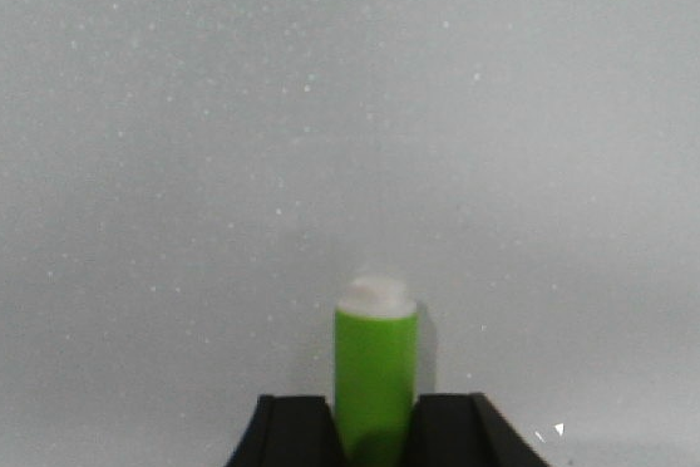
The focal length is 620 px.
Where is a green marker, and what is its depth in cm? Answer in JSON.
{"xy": [375, 311], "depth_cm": 10.6}
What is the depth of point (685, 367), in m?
0.121
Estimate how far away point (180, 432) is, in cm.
12.8
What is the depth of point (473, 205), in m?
0.118
